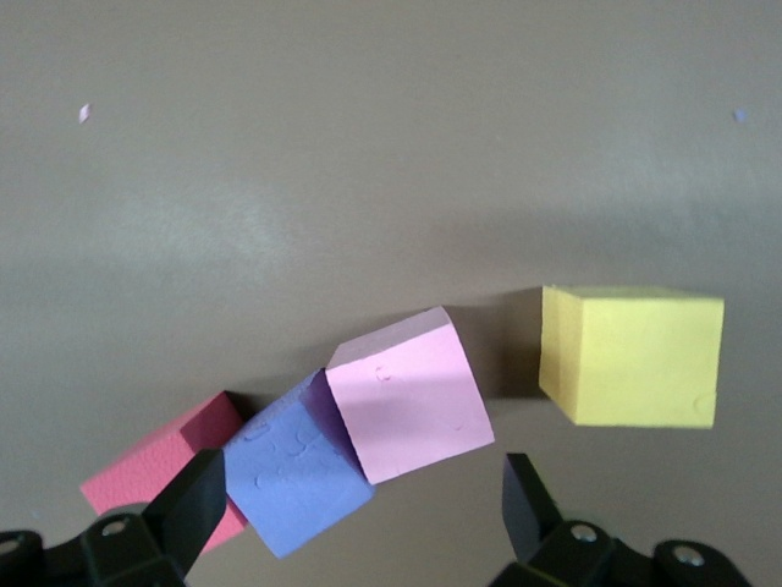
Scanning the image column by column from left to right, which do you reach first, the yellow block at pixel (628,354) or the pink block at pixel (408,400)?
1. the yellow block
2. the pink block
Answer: 2
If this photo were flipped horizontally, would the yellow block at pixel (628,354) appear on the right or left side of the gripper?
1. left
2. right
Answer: 1
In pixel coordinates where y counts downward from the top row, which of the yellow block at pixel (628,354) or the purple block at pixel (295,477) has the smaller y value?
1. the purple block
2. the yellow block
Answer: 2
